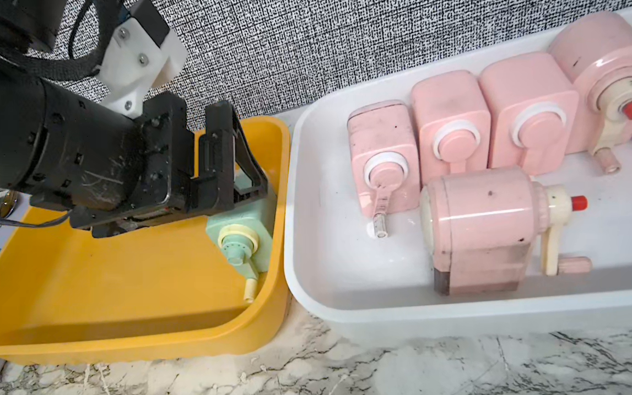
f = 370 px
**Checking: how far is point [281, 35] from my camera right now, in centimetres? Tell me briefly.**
The camera sees point [281, 35] at a depth of 53.0 centimetres.

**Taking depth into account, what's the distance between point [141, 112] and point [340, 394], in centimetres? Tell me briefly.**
As the crow flies, point [141, 112] to point [340, 394] is 23.4 centimetres.

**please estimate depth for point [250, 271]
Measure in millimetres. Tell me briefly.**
From the viewpoint of this photo, point [250, 271] is 334 millimetres away.

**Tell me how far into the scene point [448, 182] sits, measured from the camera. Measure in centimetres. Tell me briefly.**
The distance between the lens and point [448, 182] is 26.2 centimetres.

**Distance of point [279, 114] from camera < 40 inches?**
yes

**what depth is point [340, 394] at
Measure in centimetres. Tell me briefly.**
Point [340, 394] has a depth from the camera of 27.6 centimetres.

